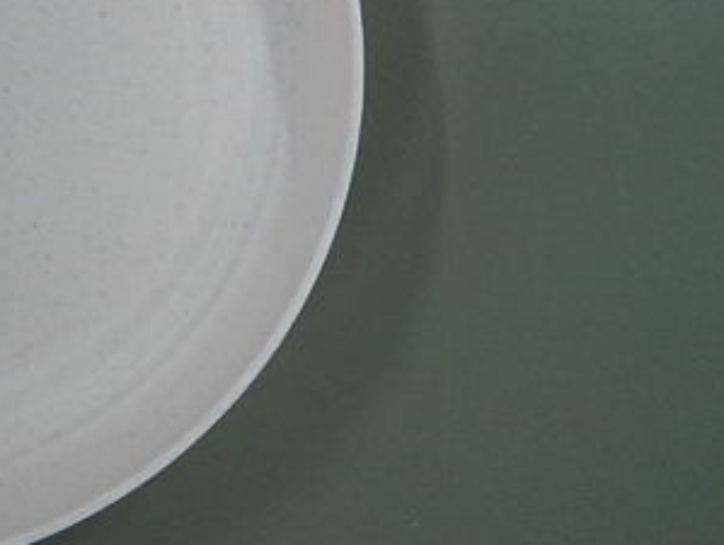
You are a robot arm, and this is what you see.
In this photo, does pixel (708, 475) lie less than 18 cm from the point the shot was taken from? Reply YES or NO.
NO.
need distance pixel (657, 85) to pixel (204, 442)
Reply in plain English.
Best guess: 15.2 cm.
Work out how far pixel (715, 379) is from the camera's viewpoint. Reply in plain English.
It's about 30.9 cm away.
